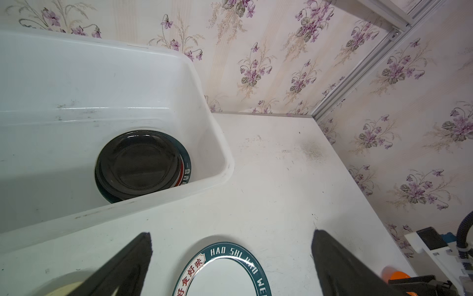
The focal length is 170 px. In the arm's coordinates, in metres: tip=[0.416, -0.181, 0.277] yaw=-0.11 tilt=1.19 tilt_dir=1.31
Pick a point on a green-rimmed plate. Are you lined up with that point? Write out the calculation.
Green-rimmed plate: at (186, 166)
Where the gripper would land if it went straight down: (181, 273)
Gap right in the image ≈ -0.027 m (as if seen from straight overhead; perspective puts the point's pixel right of the landing spot)
Gap up in the image ≈ 0.183 m
Image right, in the arm's axes = (cos(yaw), sin(yaw)) = (cos(-0.11), sin(-0.11)) = (0.994, -0.110)
Image up, in the arm's axes = (-sin(yaw), cos(yaw)) = (0.110, 0.994)
Move = gap right × image right + gap up × image up = -0.027 × (0.994, -0.110) + 0.183 × (0.110, 0.994) = (-0.007, 0.185) m
Goal = tip + move = (0.416, -0.181) + (-0.007, 0.185) = (0.409, 0.004) m
Length of the move = √((-0.007)² + 0.185²) = 0.185 m
Lined up (within 0.02 m)? 0.185 ≥ 0.02, so no
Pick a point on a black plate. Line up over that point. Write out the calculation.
Black plate: at (139, 164)
Where the gripper would land if it went straight down: (181, 273)
Gap right in the image ≈ -0.118 m
Gap up in the image ≈ 0.168 m
Image right, in the arm's axes = (cos(yaw), sin(yaw)) = (cos(-0.11), sin(-0.11)) = (0.994, -0.110)
Image up, in the arm's axes = (-sin(yaw), cos(yaw)) = (0.110, 0.994)
Move = gap right × image right + gap up × image up = -0.118 × (0.994, -0.110) + 0.168 × (0.110, 0.994) = (-0.099, 0.180) m
Goal = tip + move = (0.416, -0.181) + (-0.099, 0.180) = (0.317, -0.001) m
Length of the move = √((-0.099)² + 0.180²) = 0.205 m
Lined up to begin with (within 0.02 m)? 0.205 ≥ 0.02, so no
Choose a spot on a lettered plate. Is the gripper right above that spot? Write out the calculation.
Lettered plate: at (225, 274)
Where the gripper would land if it went straight down: (181, 273)
Gap right in the image ≈ 0.079 m
Gap up in the image ≈ 0.002 m
Image right, in the arm's axes = (cos(yaw), sin(yaw)) = (cos(-0.11), sin(-0.11)) = (0.994, -0.110)
Image up, in the arm's axes = (-sin(yaw), cos(yaw)) = (0.110, 0.994)
Move = gap right × image right + gap up × image up = 0.079 × (0.994, -0.110) + 0.002 × (0.110, 0.994) = (0.079, -0.007) m
Goal = tip + move = (0.416, -0.181) + (0.079, -0.007) = (0.495, -0.188) m
Length of the move = √(0.079² + (-0.007)²) = 0.079 m
Lined up (within 0.02 m)? 0.079 ≥ 0.02, so no
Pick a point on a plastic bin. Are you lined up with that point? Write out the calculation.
Plastic bin: at (76, 76)
Where the gripper would land if it went straight down: (181, 273)
Gap right in the image ≈ -0.266 m
Gap up in the image ≈ 0.283 m
Image right, in the arm's axes = (cos(yaw), sin(yaw)) = (cos(-0.11), sin(-0.11)) = (0.994, -0.110)
Image up, in the arm's axes = (-sin(yaw), cos(yaw)) = (0.110, 0.994)
Move = gap right × image right + gap up × image up = -0.266 × (0.994, -0.110) + 0.283 × (0.110, 0.994) = (-0.233, 0.311) m
Goal = tip + move = (0.416, -0.181) + (-0.233, 0.311) = (0.183, 0.130) m
Length of the move = √((-0.233)² + 0.311²) = 0.389 m
Lined up (within 0.02 m)? 0.389 ≥ 0.02, so no
